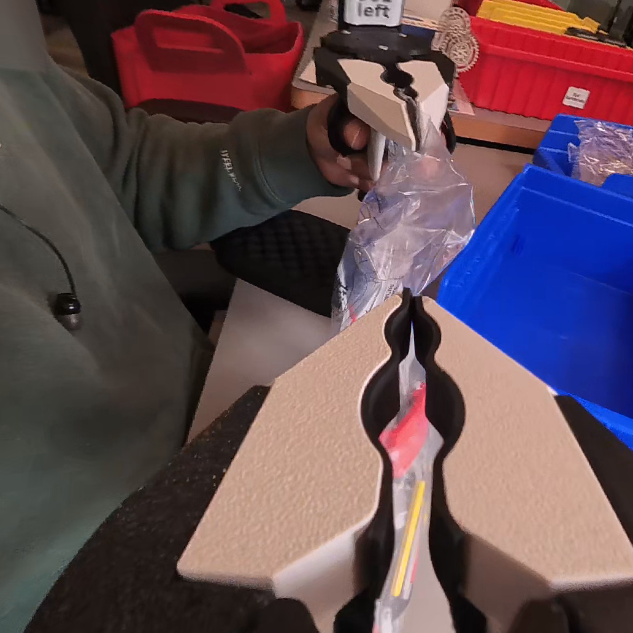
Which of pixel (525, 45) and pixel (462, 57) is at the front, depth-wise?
Pixel (462, 57)
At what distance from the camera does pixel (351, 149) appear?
0.333 meters
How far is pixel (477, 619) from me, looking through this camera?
0.253 meters
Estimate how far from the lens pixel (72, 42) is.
2.836 meters
